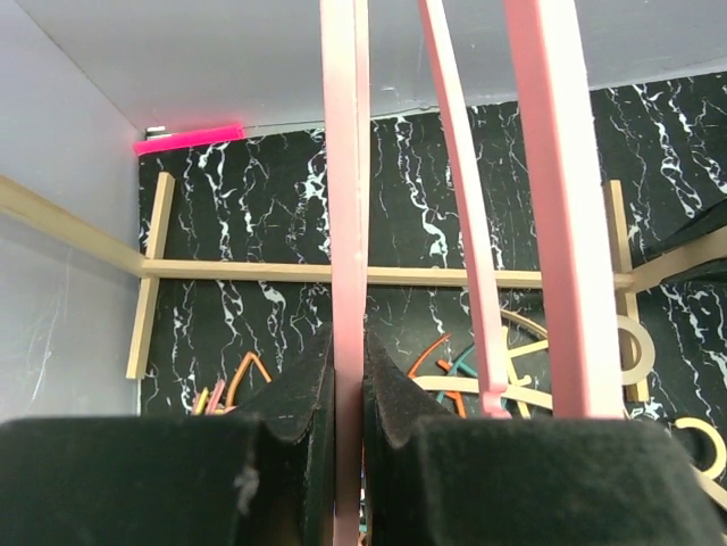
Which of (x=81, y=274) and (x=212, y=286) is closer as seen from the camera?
(x=81, y=274)

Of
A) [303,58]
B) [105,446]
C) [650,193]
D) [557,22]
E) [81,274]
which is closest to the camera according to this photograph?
[105,446]

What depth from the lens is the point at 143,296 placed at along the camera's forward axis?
55.9cm

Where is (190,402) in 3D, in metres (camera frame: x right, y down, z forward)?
(-0.202, 0.154, 0.543)

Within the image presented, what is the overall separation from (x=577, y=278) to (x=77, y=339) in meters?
0.52

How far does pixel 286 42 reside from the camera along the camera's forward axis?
51.6cm

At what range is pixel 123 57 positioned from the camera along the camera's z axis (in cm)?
51.3

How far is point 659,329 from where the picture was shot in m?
0.54

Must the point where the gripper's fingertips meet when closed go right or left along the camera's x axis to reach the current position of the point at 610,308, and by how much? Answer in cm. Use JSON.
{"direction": "right", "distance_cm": 6.0}

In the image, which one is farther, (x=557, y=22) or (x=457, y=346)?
(x=457, y=346)

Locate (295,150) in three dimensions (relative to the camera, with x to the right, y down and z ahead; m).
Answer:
(-0.083, -0.175, 0.622)

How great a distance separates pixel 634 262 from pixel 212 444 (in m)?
0.64

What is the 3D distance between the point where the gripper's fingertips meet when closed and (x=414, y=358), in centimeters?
40.7

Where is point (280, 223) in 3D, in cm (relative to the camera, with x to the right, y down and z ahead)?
(-10.0, -7.0, 59.6)

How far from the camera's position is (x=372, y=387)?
9.2 cm

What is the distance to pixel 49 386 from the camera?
0.43 metres

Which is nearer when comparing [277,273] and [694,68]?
[277,273]

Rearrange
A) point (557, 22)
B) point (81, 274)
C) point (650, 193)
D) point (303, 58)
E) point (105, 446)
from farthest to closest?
point (650, 193), point (303, 58), point (81, 274), point (557, 22), point (105, 446)

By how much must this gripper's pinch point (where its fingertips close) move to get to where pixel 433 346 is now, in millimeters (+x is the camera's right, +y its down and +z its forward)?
(96, 65, 387)

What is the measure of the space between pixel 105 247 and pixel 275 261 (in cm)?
19.8

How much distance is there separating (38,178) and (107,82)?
0.18 meters

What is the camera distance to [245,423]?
3.4 cm

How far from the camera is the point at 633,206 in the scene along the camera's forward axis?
1.886ft

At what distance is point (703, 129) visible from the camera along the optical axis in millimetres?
596

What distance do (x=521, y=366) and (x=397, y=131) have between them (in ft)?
1.16

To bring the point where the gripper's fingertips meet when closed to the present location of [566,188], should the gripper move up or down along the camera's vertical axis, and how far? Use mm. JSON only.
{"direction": "up", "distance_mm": 39}

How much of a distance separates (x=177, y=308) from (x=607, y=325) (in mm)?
554
